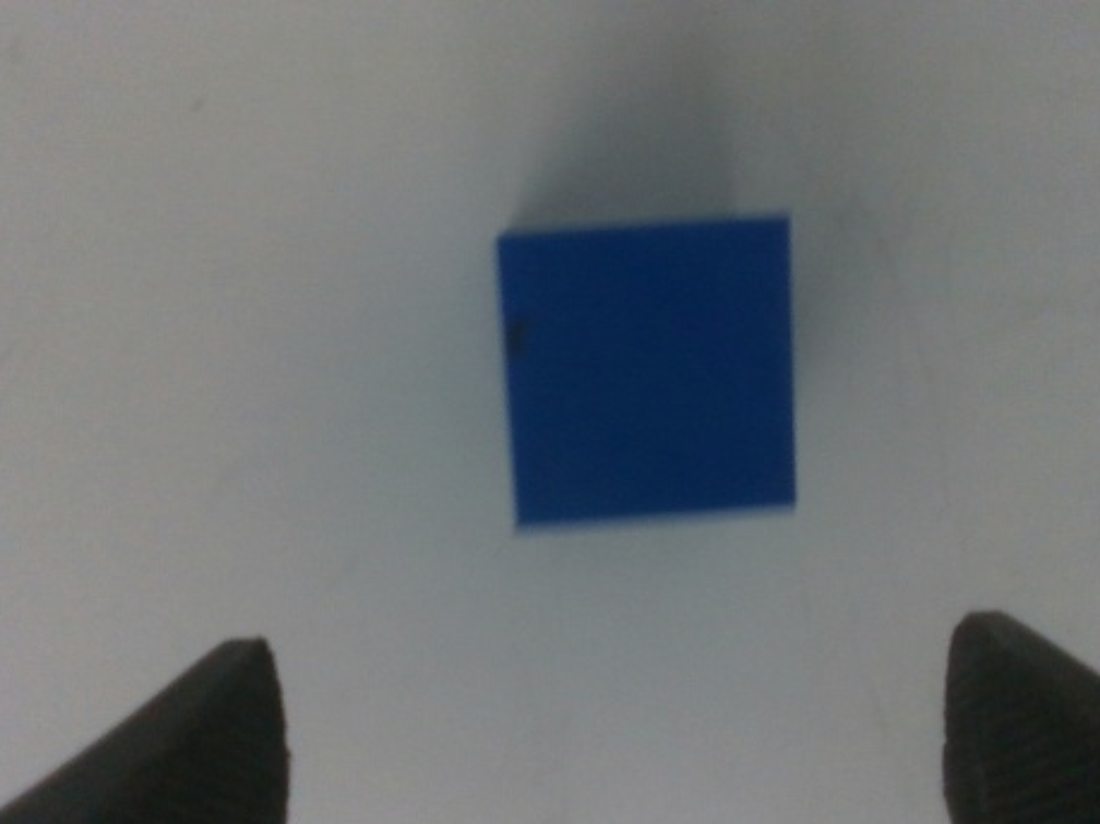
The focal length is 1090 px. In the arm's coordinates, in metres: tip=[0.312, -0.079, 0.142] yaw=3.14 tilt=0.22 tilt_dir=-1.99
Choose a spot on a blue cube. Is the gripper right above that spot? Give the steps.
Blue cube: at (647, 303)
Spot straight below the gripper: (561, 489)
Error right in the picture ~ 0.013 m
Error up in the picture ~ 0.042 m
Picture right, in the arm's axes = (cos(yaw), sin(yaw)) = (cos(3.14), sin(3.14)) = (-1.000, 0.002)
Picture up, in the arm's axes = (-sin(yaw), cos(yaw)) = (-0.002, -1.000)
Move = error right * picture right + error up * picture up = 0.013 * (-1.000, 0.002) + 0.042 * (-0.002, -1.000) = (-0.013, -0.042) m
Goal = tip + move = (0.312, -0.079) + (-0.013, -0.042) = (0.299, -0.121) m
Length of the move = sqrt((-0.013)**2 + (-0.042)**2) = 0.044 m
Lined up (within 0.02 m)? 0.044 >= 0.02, so no
